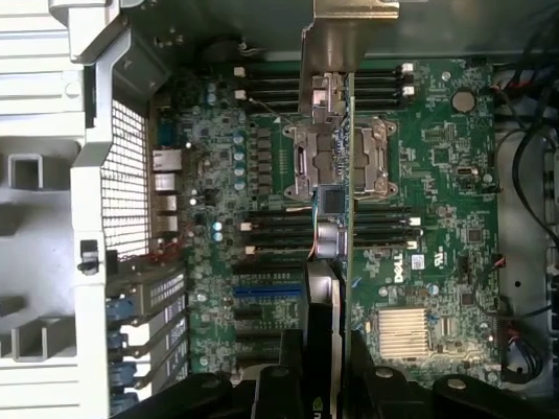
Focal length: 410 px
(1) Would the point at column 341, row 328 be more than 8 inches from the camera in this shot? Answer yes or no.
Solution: no
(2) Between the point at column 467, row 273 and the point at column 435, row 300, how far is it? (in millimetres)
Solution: 39 millimetres
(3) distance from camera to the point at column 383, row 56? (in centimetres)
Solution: 36.7 centimetres
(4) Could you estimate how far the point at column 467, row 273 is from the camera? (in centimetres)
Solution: 36.9 centimetres
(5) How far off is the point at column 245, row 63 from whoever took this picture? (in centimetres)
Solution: 37.4 centimetres
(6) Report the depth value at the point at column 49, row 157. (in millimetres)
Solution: 371 millimetres
